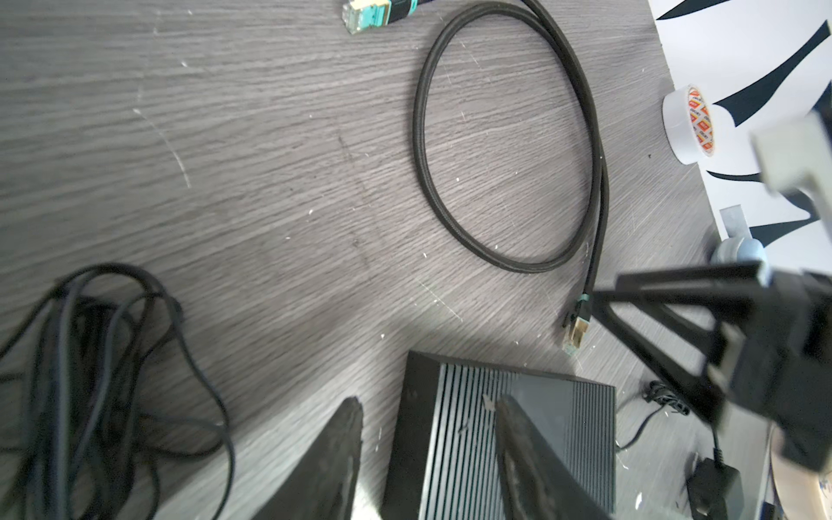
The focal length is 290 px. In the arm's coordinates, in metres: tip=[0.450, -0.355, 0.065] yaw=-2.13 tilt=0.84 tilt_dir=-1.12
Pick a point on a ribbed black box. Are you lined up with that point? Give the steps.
Ribbed black box: at (443, 479)
Where the gripper would land if lowered straight down: (371, 387)
Gap right in the picture ≈ 0.021 m
Gap up in the picture ≈ -0.029 m
Picture right, in the arm's axes = (cos(yaw), sin(yaw)) = (cos(-2.13), sin(-2.13)) = (-0.531, -0.848)
Picture up, in the arm's axes = (-sin(yaw), cos(yaw)) = (0.848, -0.531)
Move = gap right × picture right + gap up × picture up = 0.021 × (-0.531, -0.848) + (-0.029) × (0.848, -0.531) = (-0.036, -0.002) m
Target = tip + move = (0.450, -0.355) + (-0.036, -0.002) = (0.414, -0.357) m
Distance to move = √((-0.036)² + (-0.002)²) = 0.036 m
Lined up (within 0.02 m)? 0.036 ≥ 0.02, so no
